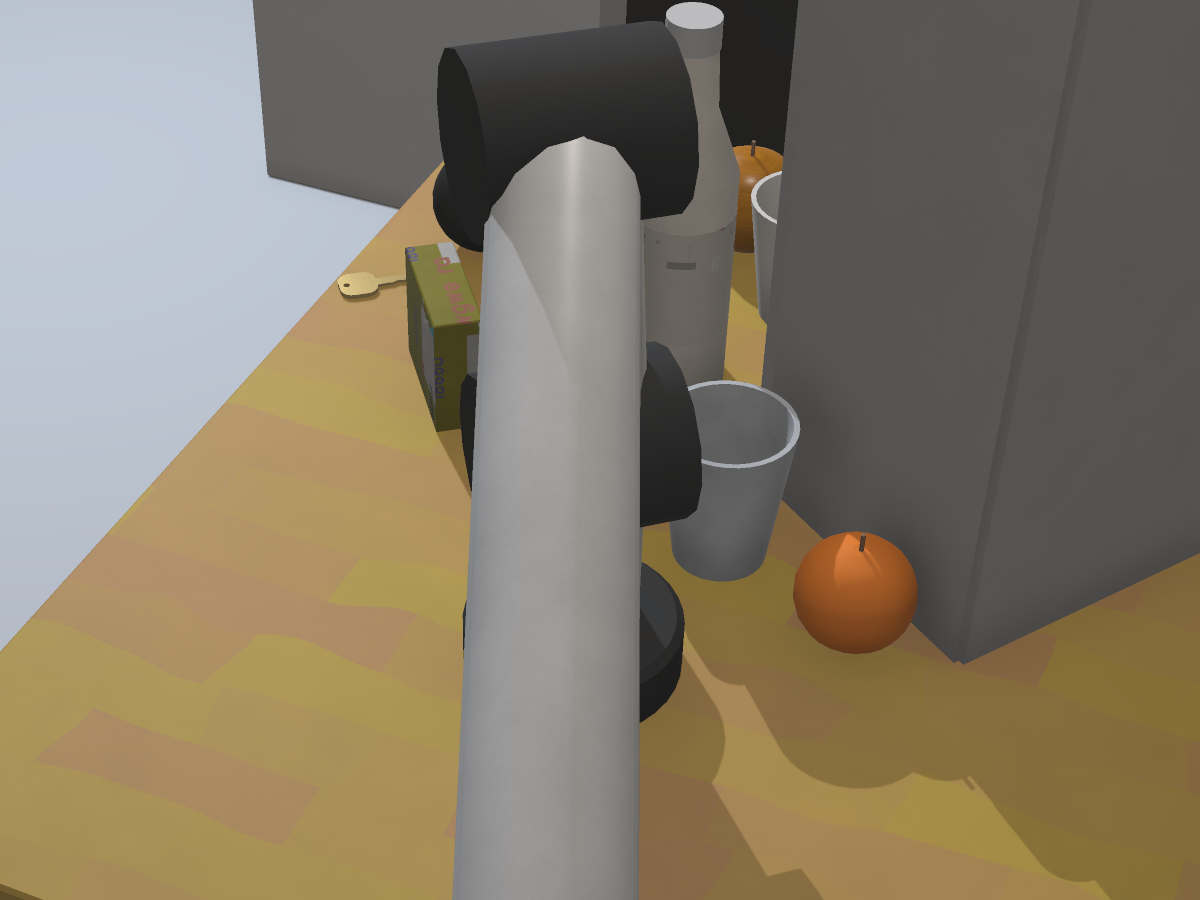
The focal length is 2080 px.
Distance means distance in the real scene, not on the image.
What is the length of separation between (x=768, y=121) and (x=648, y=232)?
619 mm

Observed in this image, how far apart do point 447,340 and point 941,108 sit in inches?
13.26

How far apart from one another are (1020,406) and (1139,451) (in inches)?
4.33

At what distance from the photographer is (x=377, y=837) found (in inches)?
37.16

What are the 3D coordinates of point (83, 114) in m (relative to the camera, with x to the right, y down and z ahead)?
(-0.798, -0.518, 3.209)

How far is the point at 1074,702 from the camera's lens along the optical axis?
102.2cm

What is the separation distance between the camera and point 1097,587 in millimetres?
1071

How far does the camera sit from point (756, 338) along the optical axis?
1251 millimetres

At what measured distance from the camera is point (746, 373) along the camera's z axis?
1.224 metres

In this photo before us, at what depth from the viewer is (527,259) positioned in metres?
0.807

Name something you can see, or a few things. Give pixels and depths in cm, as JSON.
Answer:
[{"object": "box", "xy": [441, 328], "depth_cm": 112.8}, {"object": "cup", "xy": [736, 490], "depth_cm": 103.2}]

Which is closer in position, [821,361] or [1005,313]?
[1005,313]

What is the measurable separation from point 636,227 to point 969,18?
0.559 ft

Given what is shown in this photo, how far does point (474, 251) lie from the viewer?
1.315m

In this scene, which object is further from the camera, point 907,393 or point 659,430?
point 907,393

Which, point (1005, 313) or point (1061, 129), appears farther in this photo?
point (1005, 313)

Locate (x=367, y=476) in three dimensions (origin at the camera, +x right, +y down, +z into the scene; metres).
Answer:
(-0.128, 0.015, 1.141)

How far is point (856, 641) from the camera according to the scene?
1.016 m
